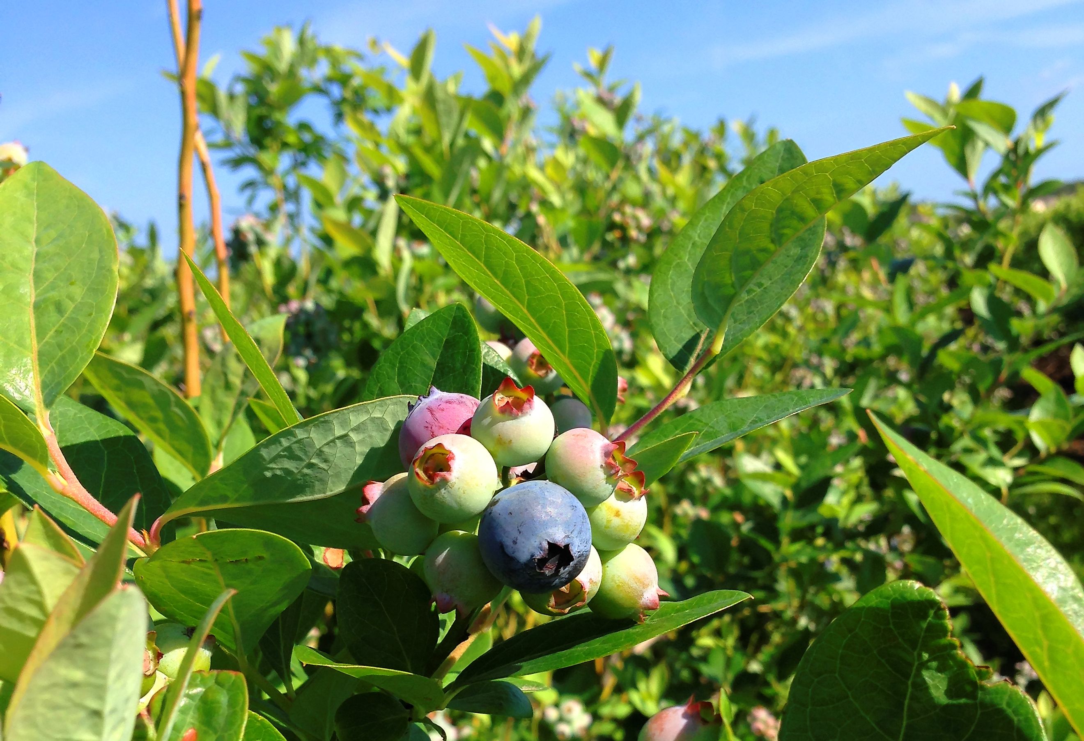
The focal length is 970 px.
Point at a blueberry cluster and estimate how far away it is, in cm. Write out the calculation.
Location: (516, 502)
Edge pixels: (399, 443), (657, 573)
Size in the image = sqrt((657 - 399)^2 + (573 - 443)^2) = 289 px
Physical size ≈ 4.1 cm
Depth = focal length * physical size / size in the image = 970 * 4.1 / 289 = 13.8 cm
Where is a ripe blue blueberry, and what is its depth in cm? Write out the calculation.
Location: (534, 536)
Edge pixels: (478, 523), (590, 549)
Size in the image = sqrt((590 - 478)^2 + (549 - 523)^2) = 115 px
Physical size ≈ 1.6 cm
Depth = focal length * physical size / size in the image = 970 * 1.6 / 115 = 13.5 cm
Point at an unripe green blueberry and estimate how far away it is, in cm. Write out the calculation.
Location: (452, 478)
Edge pixels: (414, 503), (490, 455)
Size in the image = sqrt((490 - 414)^2 + (503 - 455)^2) = 90 px
Physical size ≈ 1.2 cm
Depth = focal length * physical size / size in the image = 970 * 1.2 / 90 = 12.9 cm
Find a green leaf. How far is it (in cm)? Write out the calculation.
Location: (589, 637)
Edge pixels: (452, 685), (747, 596)
Size in the image = sqrt((747 - 452)^2 + (685 - 596)^2) = 308 px
Physical size ≈ 4.7 cm
Depth = focal length * physical size / size in the image = 970 * 4.7 / 308 = 14.8 cm
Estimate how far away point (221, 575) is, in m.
0.132
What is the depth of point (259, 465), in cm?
13.7
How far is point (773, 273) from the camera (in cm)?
16.5
